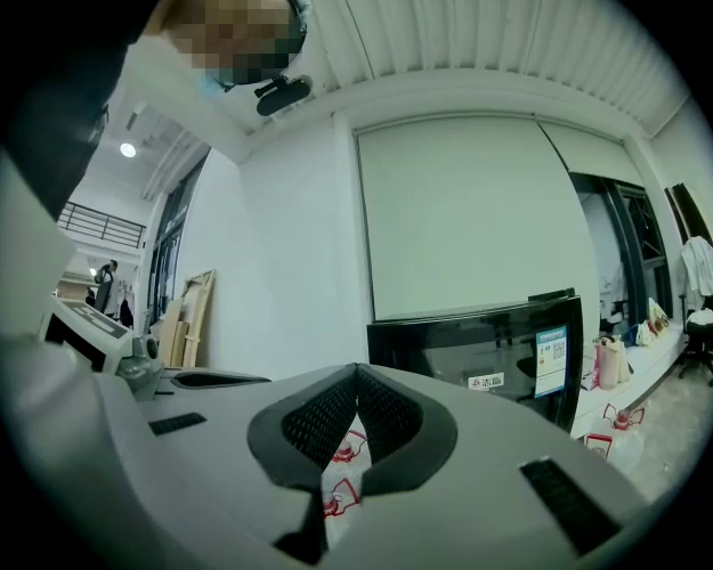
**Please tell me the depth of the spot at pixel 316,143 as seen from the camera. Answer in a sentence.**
Looking through the camera, the spot at pixel 316,143 is about 116.7 centimeters away.

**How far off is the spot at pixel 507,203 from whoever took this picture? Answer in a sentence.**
The z-distance from the camera to the spot at pixel 507,203 is 83.8 centimeters.

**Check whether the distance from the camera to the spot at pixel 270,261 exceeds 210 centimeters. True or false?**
false

